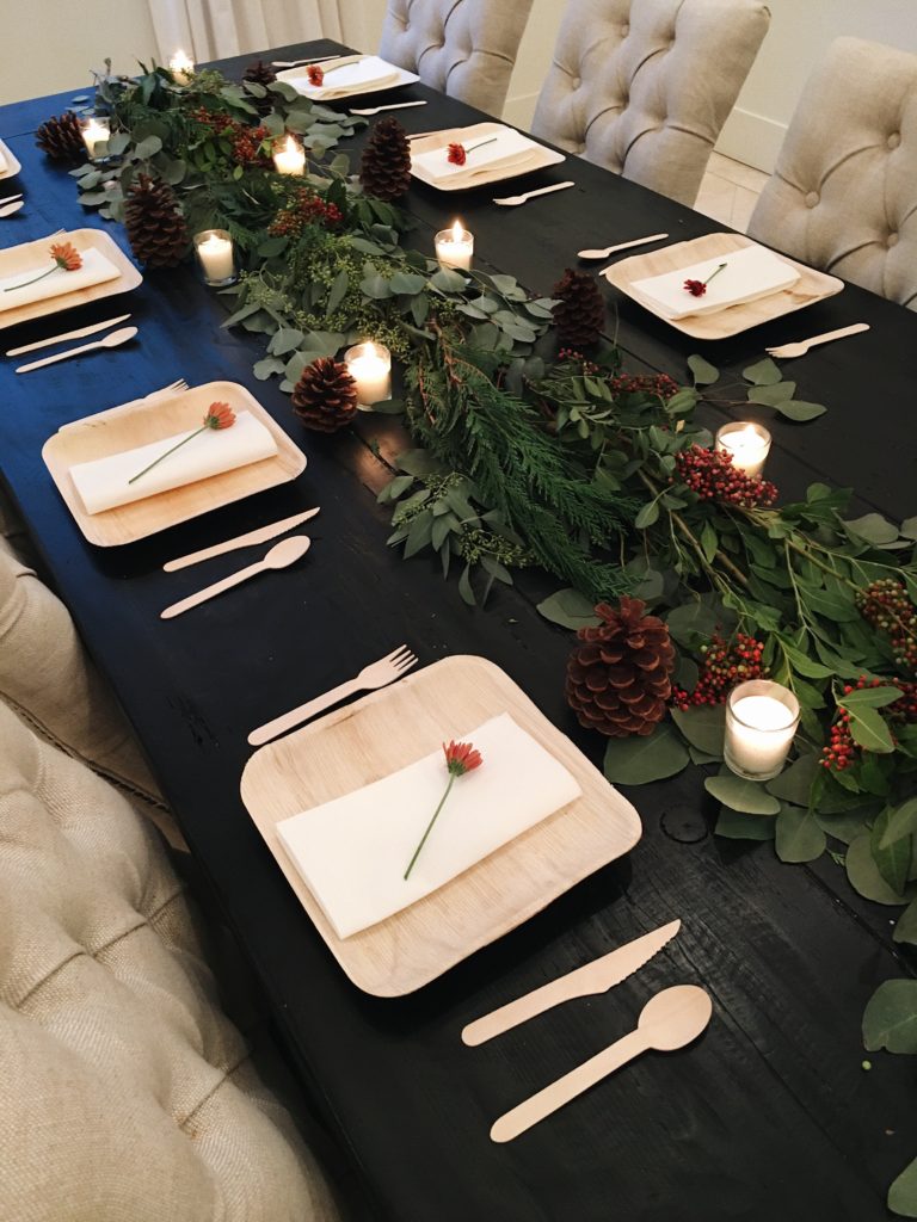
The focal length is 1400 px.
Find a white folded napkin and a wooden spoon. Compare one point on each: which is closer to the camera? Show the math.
White folded napkin: pixel (401, 813), depth ≈ 92.7 cm
Wooden spoon: pixel (652, 1031), depth ≈ 82.5 cm
Comparison: 82.5 < 92.7
Answer: wooden spoon
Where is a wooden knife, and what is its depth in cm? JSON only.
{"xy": [572, 983], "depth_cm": 84.6}
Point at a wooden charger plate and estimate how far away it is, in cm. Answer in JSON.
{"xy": [479, 886], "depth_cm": 89.0}
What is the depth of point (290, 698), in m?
1.03
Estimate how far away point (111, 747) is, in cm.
122.3
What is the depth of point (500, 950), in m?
0.87
